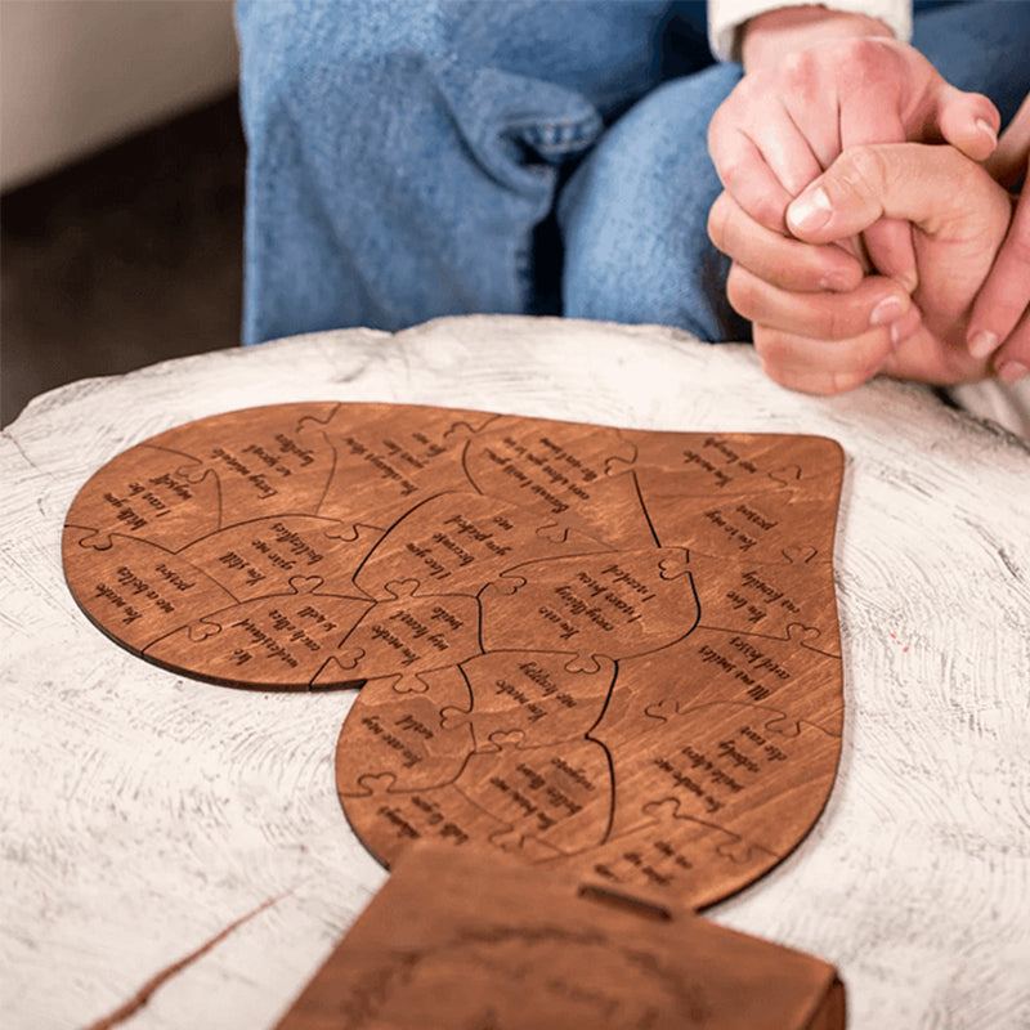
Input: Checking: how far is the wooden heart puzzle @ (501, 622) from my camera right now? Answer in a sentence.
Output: Seen from the camera, the wooden heart puzzle @ (501, 622) lies at a depth of 53.7 centimetres.
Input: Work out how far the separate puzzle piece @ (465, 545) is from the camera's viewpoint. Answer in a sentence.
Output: Judging by eye, the separate puzzle piece @ (465, 545) is 56.3 centimetres from the camera.
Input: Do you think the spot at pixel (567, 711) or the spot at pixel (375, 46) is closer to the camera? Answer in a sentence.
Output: Between the spot at pixel (567, 711) and the spot at pixel (375, 46), the one that comes first in depth is the spot at pixel (567, 711).
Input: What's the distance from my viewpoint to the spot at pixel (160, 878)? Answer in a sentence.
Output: The scene depth at the spot at pixel (160, 878) is 48.0 centimetres.
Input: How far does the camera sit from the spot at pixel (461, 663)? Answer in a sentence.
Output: Looking through the camera, the spot at pixel (461, 663) is about 52.4 centimetres away.
